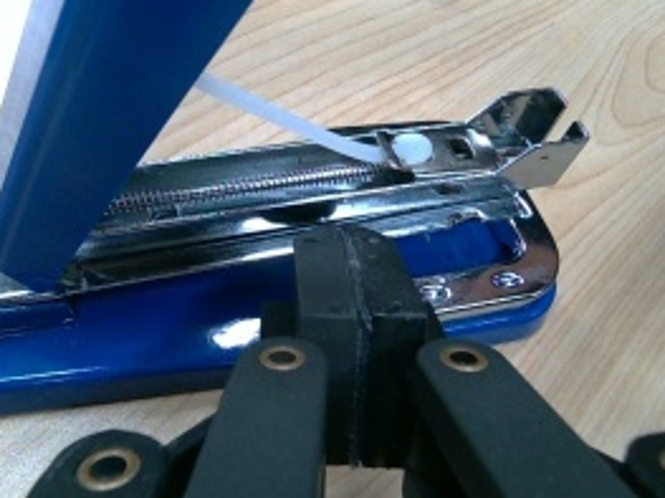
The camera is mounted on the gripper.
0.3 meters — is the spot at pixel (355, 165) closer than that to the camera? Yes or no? yes
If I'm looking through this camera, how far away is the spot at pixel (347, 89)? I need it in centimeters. 17.3 centimeters
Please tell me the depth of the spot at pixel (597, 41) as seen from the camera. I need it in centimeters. 21.7 centimeters
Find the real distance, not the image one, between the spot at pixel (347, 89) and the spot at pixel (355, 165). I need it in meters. 0.074 meters
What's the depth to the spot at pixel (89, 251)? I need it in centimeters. 9.5 centimeters
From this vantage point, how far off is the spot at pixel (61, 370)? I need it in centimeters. 9.4 centimeters
